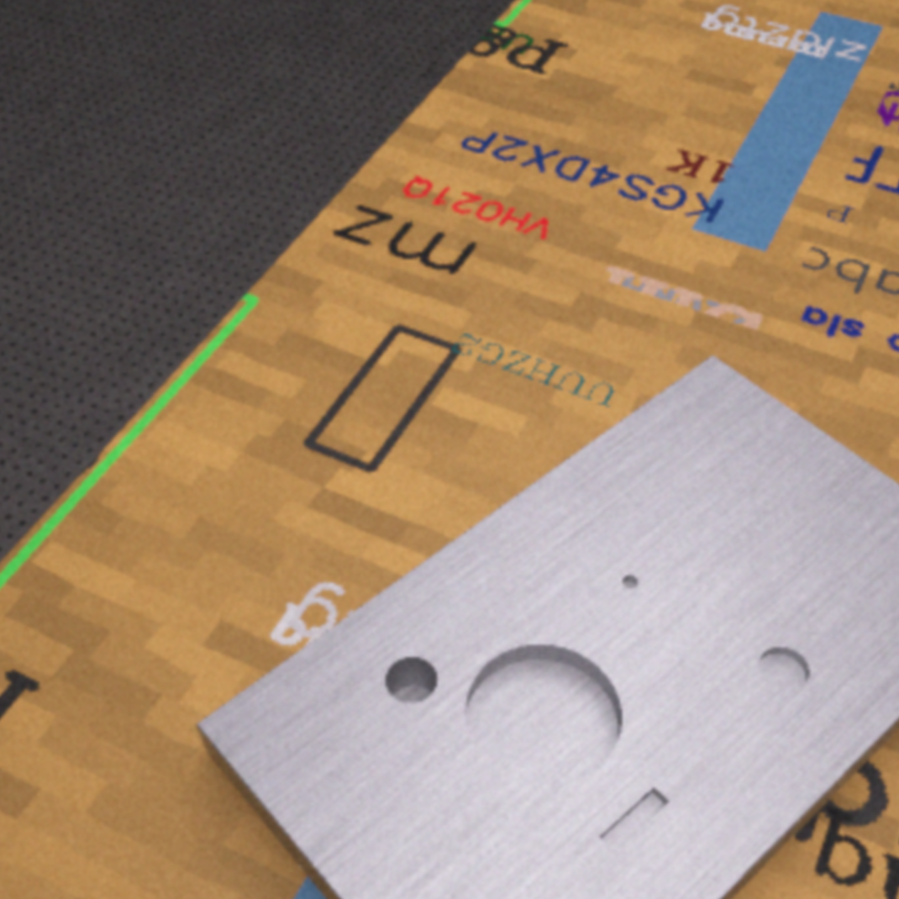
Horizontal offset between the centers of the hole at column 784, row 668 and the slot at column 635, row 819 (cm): 6.5
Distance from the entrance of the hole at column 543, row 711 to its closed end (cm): 0.9
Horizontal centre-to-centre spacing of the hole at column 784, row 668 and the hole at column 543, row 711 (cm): 7.1
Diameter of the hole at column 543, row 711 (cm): 4.4
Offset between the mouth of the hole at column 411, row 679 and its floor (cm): 1.7
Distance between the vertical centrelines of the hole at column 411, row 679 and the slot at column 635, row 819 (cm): 7.2
